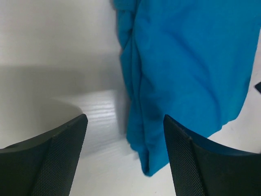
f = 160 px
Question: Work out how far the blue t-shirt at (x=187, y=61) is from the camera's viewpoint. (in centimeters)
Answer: ~16.6 cm

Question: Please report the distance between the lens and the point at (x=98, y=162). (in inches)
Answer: ~7.1 in

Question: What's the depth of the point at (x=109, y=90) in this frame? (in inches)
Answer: ~6.2 in

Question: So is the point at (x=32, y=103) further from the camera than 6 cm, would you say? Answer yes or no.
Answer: Yes

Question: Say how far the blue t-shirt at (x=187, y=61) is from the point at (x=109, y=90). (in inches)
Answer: ~3.4 in

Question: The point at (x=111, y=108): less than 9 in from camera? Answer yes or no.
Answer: Yes

